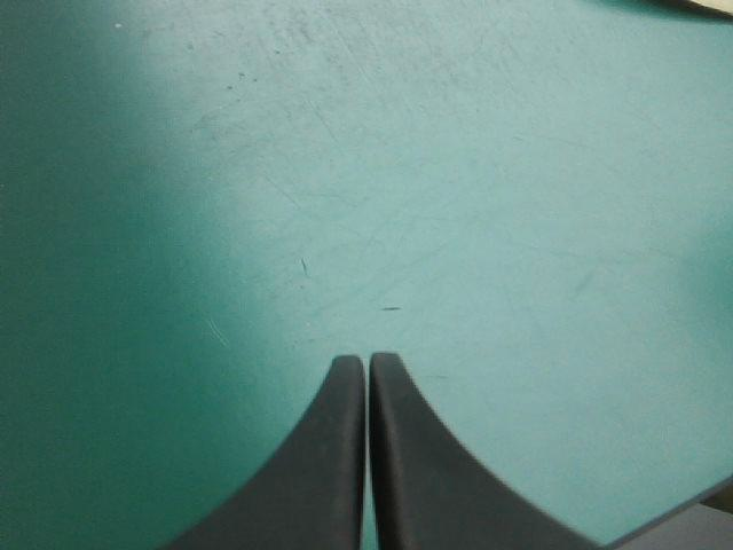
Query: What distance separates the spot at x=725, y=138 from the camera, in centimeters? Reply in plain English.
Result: Seen from the camera, the spot at x=725, y=138 lies at a depth of 34.2cm.
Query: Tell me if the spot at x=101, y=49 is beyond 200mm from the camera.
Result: yes
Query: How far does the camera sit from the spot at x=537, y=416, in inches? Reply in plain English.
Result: From the viewpoint of this photo, the spot at x=537, y=416 is 10.4in away.
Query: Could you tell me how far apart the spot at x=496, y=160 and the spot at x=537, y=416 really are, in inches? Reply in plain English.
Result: The estimated distance from the spot at x=537, y=416 to the spot at x=496, y=160 is 5.8in.
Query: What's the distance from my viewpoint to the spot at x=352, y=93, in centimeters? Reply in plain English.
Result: Measured from the camera, the spot at x=352, y=93 is 36.4cm away.
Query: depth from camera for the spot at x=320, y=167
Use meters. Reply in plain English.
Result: The spot at x=320, y=167 appears at a camera distance of 0.335m.
